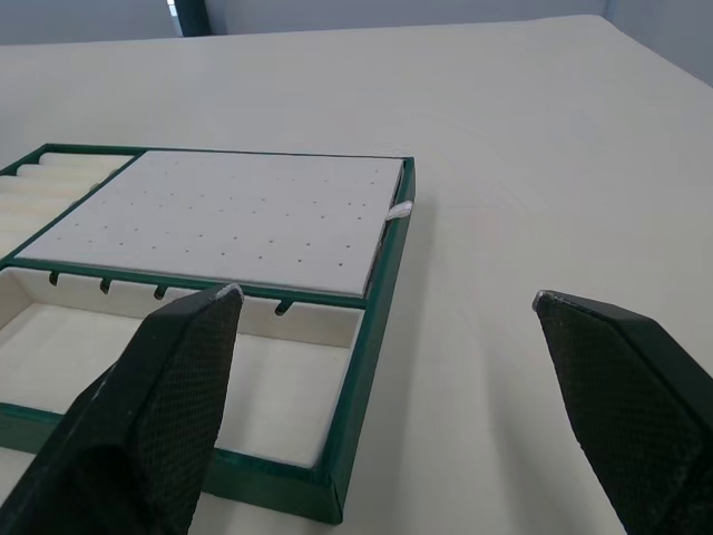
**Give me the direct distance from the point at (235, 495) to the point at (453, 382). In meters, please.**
The real-world distance between the point at (235, 495) and the point at (453, 382) is approximately 0.070 meters.

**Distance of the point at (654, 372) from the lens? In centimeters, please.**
The camera is separated from the point at (654, 372) by 6.4 centimeters.

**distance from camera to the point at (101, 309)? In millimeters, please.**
Along the camera's viewing axis, the point at (101, 309) is 163 millimeters out.

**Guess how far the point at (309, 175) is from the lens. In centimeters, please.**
Looking through the camera, the point at (309, 175) is about 19.4 centimeters away.

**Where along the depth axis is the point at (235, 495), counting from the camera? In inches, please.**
The camera sees the point at (235, 495) at a depth of 4.4 inches.

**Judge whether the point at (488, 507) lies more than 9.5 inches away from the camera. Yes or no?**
no

